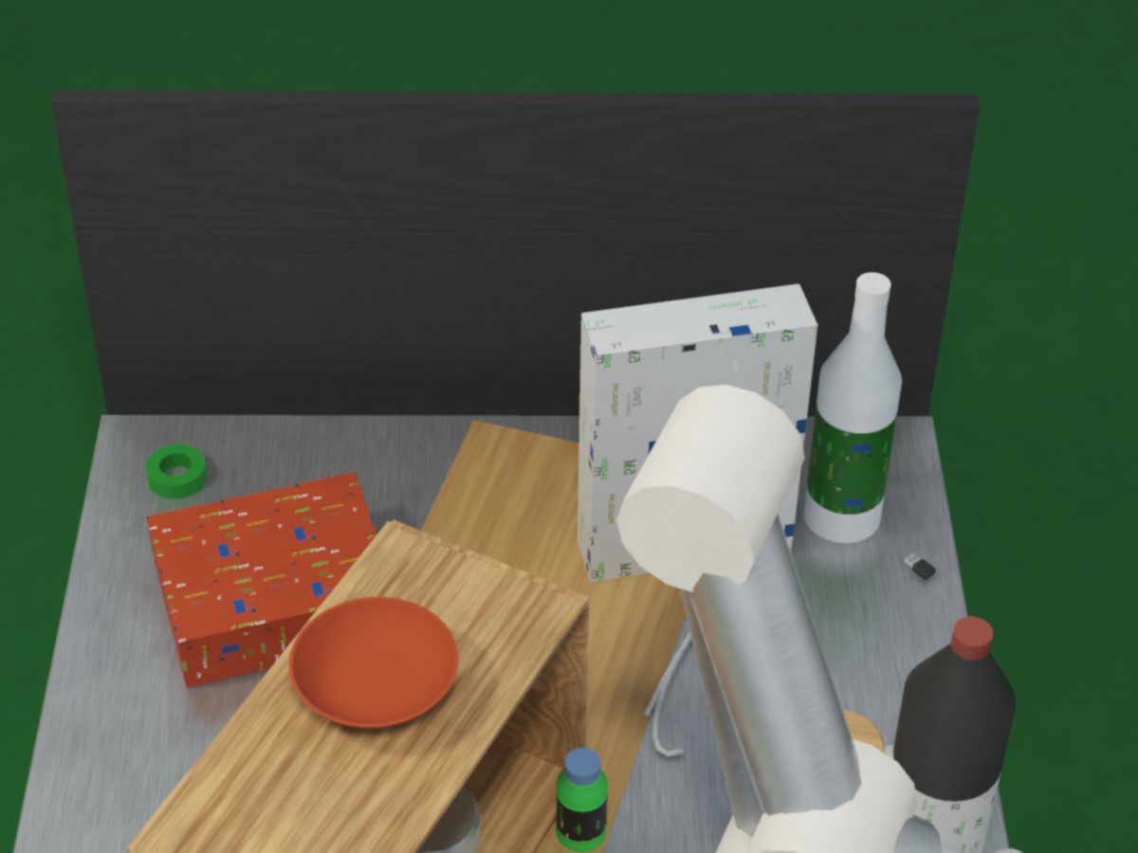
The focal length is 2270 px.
- the bowl seen at 374,662 further from lens than the spot at pixel 943,185
Yes or no?
- No
- From this vantage point, how far off is the bottle seen at 581,802? Round it. Reply in plain English.
- Estimated at 1.9 metres.
- Relative to the camera, is the spot at pixel 652,5 nearer than the box seen at 254,571? Yes or no?
- No
- Estimate how far from the lens the spot at pixel 537,32 is. Round it. Reply in plain English.
- Around 4.1 metres.
